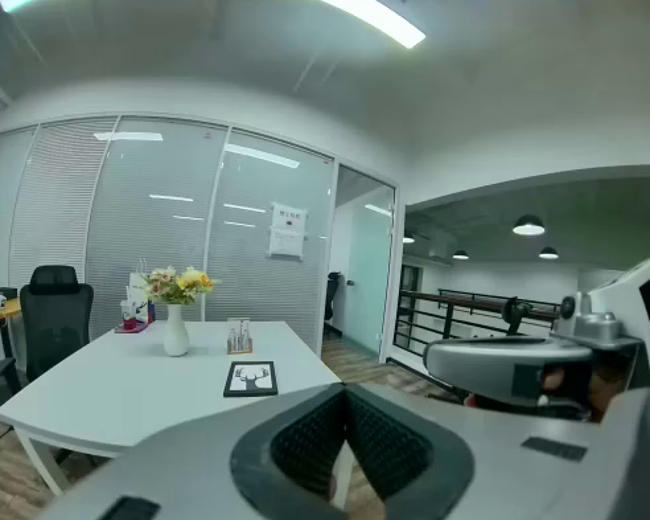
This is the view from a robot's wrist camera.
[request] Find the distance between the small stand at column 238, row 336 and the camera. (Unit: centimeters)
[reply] around 75.4 cm
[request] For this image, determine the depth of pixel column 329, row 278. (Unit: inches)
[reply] around 124.9 in
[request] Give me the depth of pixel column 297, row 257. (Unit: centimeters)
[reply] around 189.8 cm
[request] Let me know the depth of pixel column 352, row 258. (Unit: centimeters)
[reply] around 312.1 cm
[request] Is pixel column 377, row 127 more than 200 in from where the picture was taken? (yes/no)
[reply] no
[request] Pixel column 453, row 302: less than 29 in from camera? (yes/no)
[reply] no
